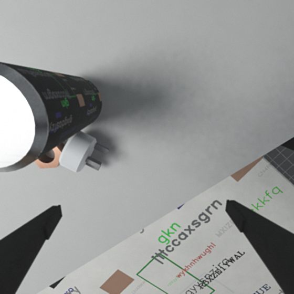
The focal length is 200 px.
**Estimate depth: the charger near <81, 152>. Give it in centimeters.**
About 19.1 centimeters

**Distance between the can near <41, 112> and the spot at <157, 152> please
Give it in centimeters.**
About 15.8 centimeters

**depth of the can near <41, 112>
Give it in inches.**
About 3.5 inches

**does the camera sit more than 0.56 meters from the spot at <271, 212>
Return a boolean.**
False

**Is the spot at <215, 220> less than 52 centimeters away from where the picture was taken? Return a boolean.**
True

